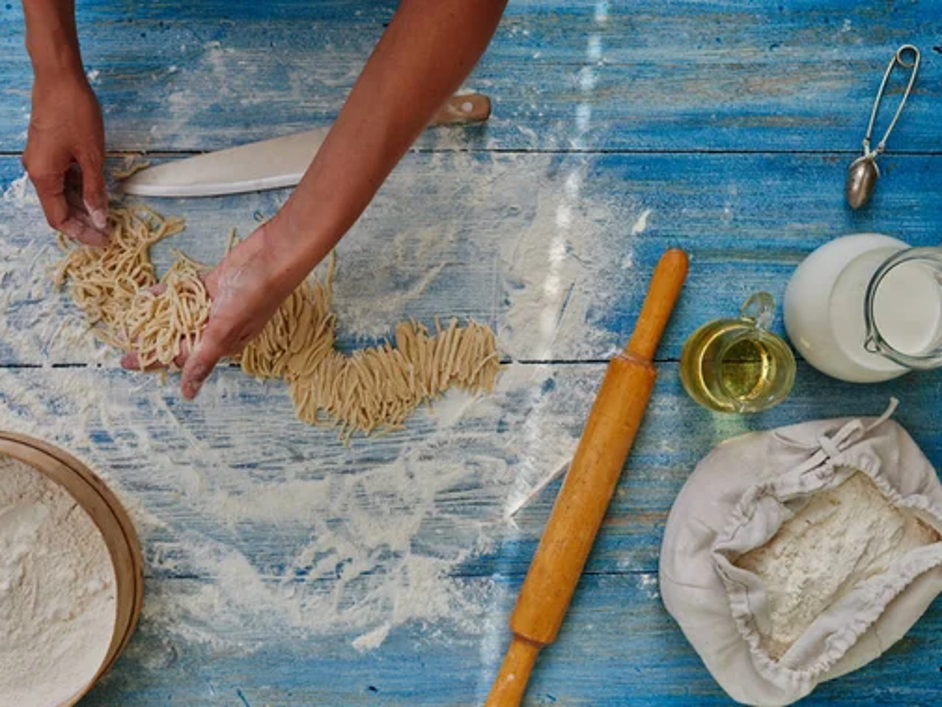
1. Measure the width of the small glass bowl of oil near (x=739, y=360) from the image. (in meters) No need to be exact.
Looks like 0.08 m.
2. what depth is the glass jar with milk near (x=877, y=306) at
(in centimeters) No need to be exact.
Maybe 94 cm.
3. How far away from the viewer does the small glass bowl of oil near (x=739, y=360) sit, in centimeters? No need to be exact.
Maybe 101 cm.
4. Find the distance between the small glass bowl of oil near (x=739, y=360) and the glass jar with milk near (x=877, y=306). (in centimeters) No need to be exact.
The distance is about 12 cm.
